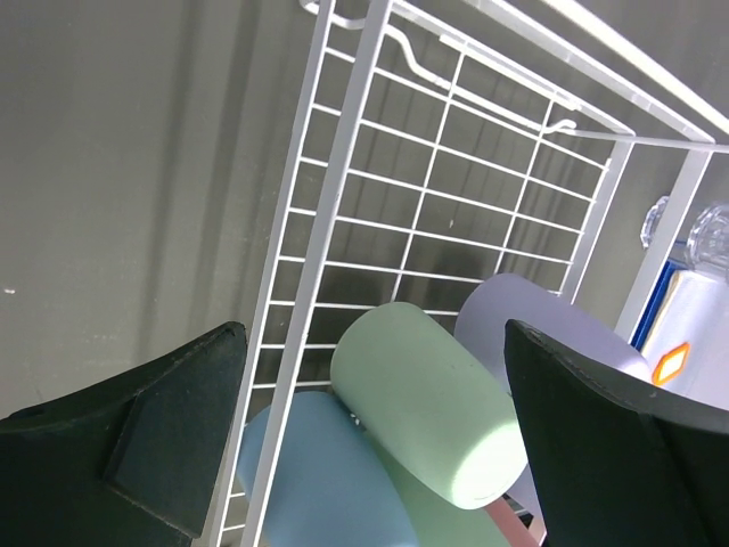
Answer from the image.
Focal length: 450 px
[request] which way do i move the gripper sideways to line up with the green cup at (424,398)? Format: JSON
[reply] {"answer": "right"}
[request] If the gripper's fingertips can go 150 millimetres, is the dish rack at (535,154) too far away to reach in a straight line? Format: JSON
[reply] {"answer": true}
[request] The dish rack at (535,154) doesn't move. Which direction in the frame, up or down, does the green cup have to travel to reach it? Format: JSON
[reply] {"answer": "up"}
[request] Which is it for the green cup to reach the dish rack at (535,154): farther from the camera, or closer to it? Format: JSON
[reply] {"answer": "farther"}
